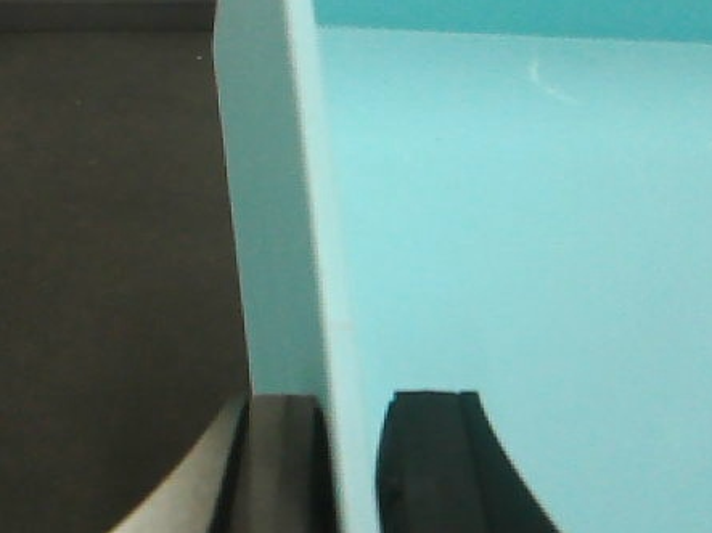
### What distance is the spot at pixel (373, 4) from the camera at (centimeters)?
23.7 cm.

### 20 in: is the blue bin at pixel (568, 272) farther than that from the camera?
No.

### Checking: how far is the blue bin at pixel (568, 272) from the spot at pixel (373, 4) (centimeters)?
9.8 cm.

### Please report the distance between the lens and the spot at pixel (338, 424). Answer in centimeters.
10.6 cm.

